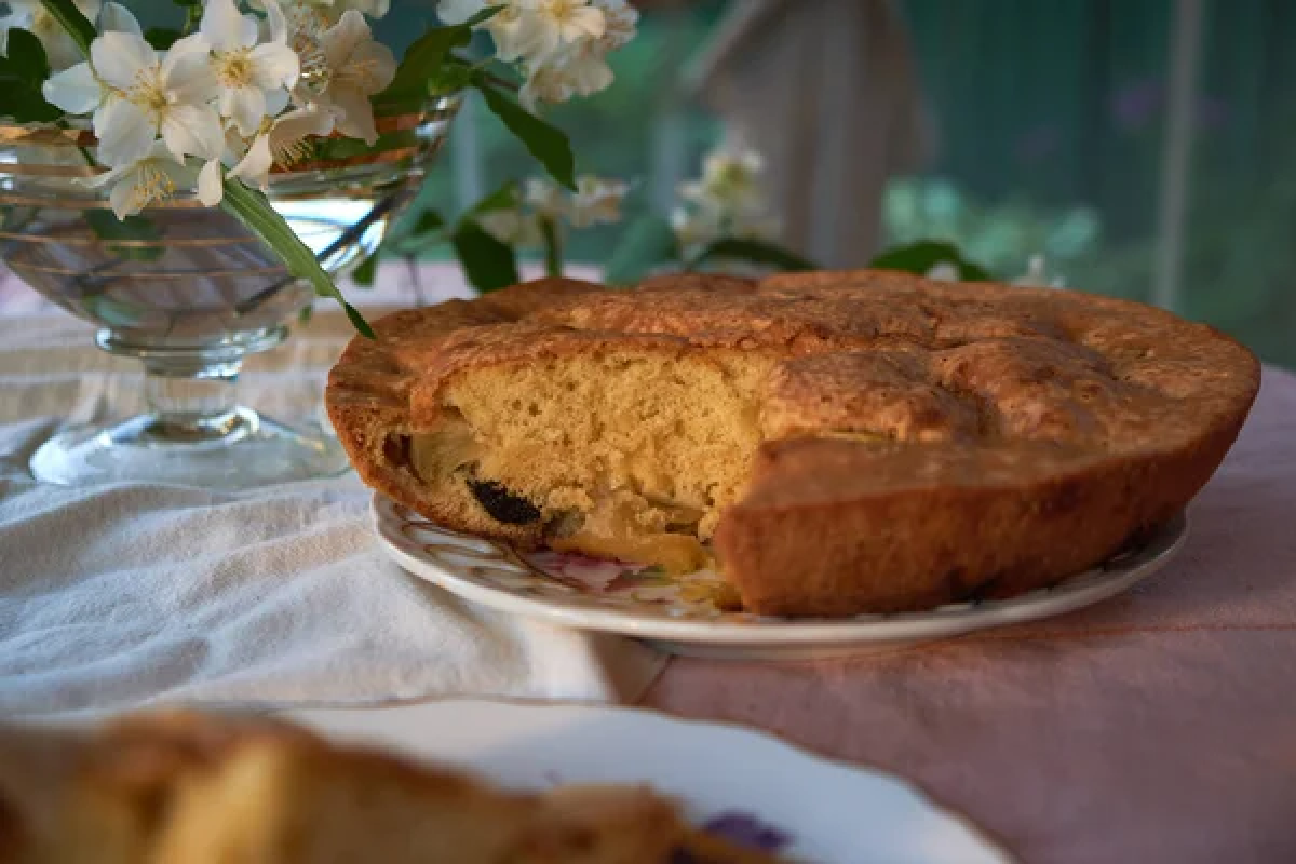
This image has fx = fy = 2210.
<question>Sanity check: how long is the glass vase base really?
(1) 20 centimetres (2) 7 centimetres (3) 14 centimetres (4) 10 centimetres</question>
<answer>4</answer>
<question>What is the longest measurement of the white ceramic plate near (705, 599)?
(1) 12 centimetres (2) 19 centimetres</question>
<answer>2</answer>
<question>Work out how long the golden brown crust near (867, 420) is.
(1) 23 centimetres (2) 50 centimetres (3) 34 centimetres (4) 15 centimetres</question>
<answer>1</answer>
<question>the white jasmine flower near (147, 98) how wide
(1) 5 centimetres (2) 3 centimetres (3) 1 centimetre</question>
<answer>1</answer>
